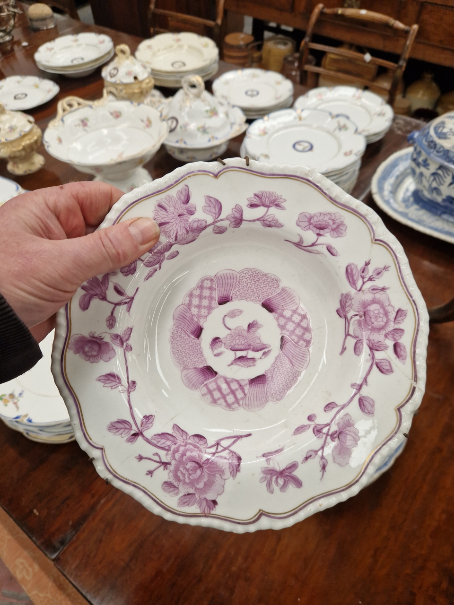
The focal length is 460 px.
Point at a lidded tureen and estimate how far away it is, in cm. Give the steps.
Location: (200, 122)
Opposite edges: (181, 80), (218, 155)
Size in the image = √((218 − 181)² + (155 − 80)²) = 84 px
True size ≈ 17.6 cm
Depth = focal length × true size ÷ size in the image = 460 × 17.6 ÷ 84 = 96.4 cm
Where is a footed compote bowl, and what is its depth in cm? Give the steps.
Location: (106, 138)
Opposite edges: (47, 128), (158, 147)
Size in the image = √((158 − 47)² + (147 − 128)²) = 113 px
True size ≈ 24.1 cm
Depth = focal length × true size ÷ size in the image = 460 × 24.1 ÷ 113 = 98.1 cm
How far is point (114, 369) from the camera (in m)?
0.61
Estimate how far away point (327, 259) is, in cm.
62.9
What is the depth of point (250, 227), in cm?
64.4
